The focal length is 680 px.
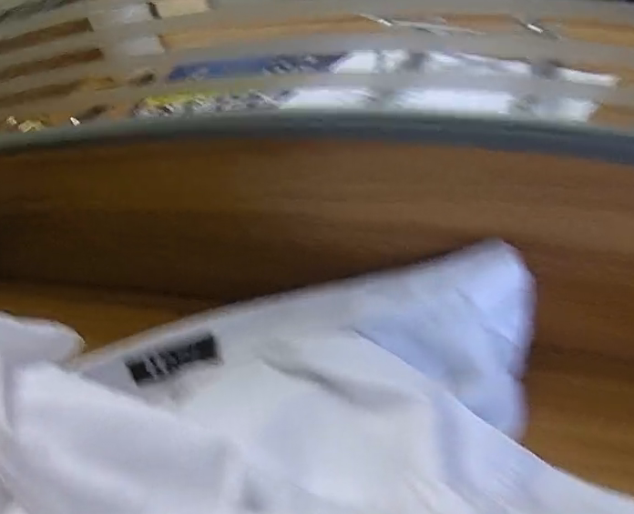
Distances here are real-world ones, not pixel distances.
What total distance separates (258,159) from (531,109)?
0.158 meters

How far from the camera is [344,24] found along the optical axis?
13.22 inches

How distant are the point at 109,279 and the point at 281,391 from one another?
238 millimetres

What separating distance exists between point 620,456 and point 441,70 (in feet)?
0.692

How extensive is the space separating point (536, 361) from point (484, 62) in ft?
0.537

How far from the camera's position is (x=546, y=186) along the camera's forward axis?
327 millimetres

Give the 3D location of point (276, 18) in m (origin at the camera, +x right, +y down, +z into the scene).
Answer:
(-0.024, -0.131, 0.352)

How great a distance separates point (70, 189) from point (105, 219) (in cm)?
3.5

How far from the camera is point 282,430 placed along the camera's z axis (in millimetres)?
301

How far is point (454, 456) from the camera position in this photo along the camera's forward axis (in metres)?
0.278

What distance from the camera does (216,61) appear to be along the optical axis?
0.384 m

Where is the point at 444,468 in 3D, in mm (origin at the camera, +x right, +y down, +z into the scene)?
(54, 88, 270)

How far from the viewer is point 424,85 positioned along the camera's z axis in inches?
13.16

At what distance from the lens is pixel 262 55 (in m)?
0.369

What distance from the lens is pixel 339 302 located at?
14.02 inches

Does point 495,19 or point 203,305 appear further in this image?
point 203,305

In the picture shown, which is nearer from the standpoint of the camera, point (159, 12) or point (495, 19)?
point (495, 19)

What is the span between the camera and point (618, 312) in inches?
13.30

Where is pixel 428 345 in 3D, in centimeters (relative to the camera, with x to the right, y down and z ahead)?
(5.5, 4.3, 32.8)

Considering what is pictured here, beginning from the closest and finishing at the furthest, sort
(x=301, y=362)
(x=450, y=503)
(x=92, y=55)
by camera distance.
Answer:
(x=450, y=503)
(x=301, y=362)
(x=92, y=55)

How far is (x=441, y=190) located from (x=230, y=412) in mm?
158

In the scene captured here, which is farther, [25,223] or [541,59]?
[25,223]

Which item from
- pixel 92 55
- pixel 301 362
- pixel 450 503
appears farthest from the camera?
pixel 92 55
